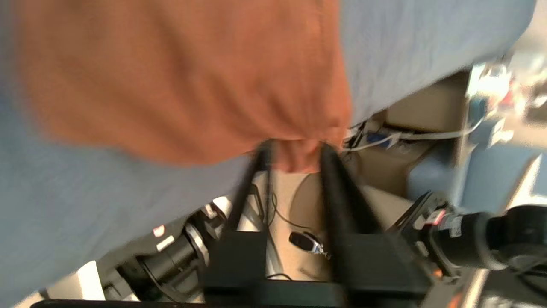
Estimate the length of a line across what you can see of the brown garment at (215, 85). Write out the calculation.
Actual size ≈ 24.1 cm
Opposite edges: (23, 85), (347, 85)
Size in the image = 347 - 23 = 324 px
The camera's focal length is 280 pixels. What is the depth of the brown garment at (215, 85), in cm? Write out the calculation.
Depth = focal length · actual size / size in the image = 280 · 24.1 / 324 = 20.8 cm
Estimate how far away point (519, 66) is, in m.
1.230
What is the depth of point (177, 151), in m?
0.228
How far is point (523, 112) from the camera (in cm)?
120.8
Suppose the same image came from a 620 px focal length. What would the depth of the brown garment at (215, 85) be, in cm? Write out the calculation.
Depth = focal length · actual size / size in the image = 620 · 24.1 / 324 = 46.1 cm
